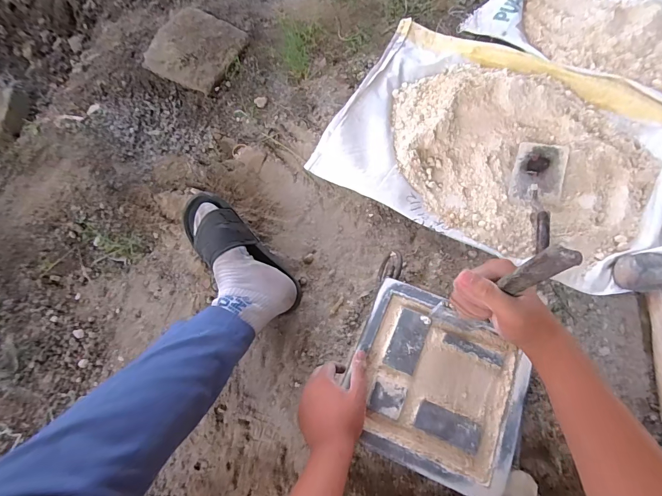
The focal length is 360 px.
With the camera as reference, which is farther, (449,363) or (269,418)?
(269,418)

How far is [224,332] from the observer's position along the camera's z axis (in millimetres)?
538

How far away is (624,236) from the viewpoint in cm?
70.3

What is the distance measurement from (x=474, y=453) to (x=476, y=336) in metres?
0.16

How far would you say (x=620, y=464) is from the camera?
1.013ft

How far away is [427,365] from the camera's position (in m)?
0.53

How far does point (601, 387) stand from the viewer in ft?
1.08

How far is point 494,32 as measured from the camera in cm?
89.9

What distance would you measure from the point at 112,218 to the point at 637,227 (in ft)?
3.58

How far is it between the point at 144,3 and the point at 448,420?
4.357ft

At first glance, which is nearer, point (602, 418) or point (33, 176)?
point (602, 418)

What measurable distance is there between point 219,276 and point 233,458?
31.5 centimetres

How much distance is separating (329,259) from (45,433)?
49.2 cm

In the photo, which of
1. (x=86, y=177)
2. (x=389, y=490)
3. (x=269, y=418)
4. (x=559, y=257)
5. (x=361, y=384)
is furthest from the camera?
(x=86, y=177)

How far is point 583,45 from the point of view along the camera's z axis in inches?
33.87

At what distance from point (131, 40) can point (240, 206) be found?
59.8 cm

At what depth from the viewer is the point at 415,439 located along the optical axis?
49.2 cm

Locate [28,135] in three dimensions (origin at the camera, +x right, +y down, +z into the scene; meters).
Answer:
(-0.846, -0.313, 1.016)

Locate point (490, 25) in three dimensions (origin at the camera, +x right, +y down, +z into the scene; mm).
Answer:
(409, -569, 908)

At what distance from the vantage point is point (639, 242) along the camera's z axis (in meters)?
0.69

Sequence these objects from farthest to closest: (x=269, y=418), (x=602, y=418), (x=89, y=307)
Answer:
(x=89, y=307) > (x=269, y=418) > (x=602, y=418)

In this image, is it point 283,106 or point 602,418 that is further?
point 283,106

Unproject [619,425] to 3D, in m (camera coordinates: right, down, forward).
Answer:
(0.261, 0.161, 0.315)
